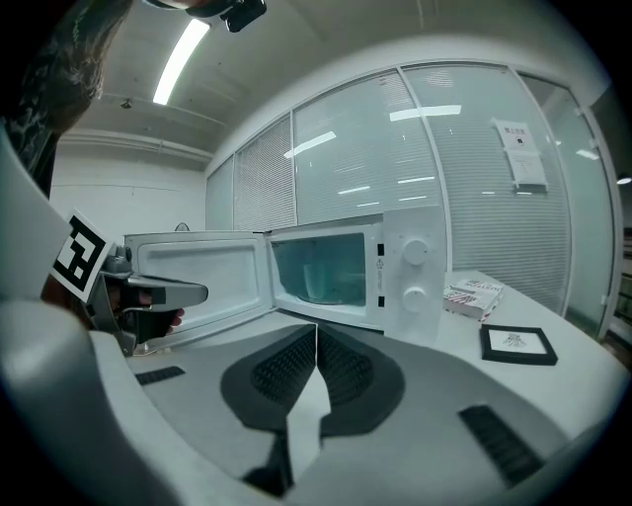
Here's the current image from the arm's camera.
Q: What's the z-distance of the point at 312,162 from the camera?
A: 44.1 inches.
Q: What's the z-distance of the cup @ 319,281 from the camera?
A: 15.4 inches.
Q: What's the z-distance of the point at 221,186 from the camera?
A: 78.0 inches.
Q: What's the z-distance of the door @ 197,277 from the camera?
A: 11.2 inches.
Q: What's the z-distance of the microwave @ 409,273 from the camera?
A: 8.4 inches.
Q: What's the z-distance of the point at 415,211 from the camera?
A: 8.0 inches.
